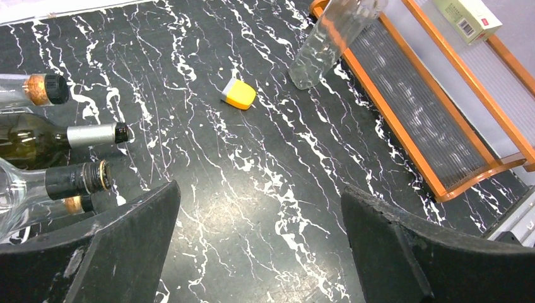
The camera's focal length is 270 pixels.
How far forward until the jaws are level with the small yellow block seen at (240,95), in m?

~0.299 m

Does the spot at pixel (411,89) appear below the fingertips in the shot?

no

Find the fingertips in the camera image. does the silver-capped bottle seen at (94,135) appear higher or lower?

higher

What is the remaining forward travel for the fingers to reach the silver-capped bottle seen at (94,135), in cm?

~16.1 cm

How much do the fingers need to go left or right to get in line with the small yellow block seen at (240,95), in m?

left: 0.036 m

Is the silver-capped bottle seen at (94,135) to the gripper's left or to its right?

left

